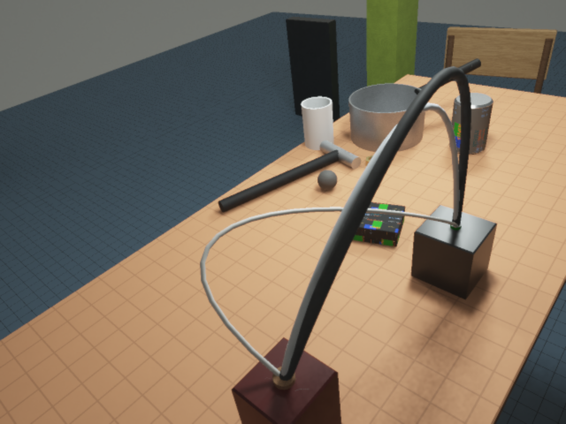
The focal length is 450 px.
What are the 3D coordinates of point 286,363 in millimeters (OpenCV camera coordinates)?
(3, 126, 370)

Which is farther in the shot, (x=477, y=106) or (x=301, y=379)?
(x=477, y=106)

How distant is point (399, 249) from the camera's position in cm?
72.4

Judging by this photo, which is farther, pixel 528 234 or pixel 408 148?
pixel 408 148

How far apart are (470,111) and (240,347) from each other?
0.417 meters

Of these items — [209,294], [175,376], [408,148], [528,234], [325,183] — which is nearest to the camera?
[209,294]

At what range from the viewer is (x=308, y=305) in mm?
362

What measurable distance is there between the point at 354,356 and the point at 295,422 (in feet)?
0.759

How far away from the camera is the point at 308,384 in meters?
0.377

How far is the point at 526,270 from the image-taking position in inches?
25.79

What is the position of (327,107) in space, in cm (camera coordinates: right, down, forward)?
(9.8, -23.0, 97.7)

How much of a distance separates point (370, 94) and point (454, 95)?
27.5cm

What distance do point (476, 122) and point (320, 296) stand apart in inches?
27.06

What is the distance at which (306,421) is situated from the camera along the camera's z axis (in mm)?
369

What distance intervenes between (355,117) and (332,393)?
70.5 centimetres

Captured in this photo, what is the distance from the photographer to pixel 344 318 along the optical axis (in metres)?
0.621

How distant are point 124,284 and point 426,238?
1.575 feet

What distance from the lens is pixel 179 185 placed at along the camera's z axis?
2.789m

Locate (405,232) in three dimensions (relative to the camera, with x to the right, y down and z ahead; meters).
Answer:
(0.208, 0.035, 0.756)

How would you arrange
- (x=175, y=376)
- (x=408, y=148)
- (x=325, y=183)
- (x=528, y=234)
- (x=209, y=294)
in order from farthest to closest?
(x=408, y=148)
(x=325, y=183)
(x=528, y=234)
(x=175, y=376)
(x=209, y=294)

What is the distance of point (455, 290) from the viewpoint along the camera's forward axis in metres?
0.625

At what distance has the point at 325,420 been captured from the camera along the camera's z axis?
39.9 cm
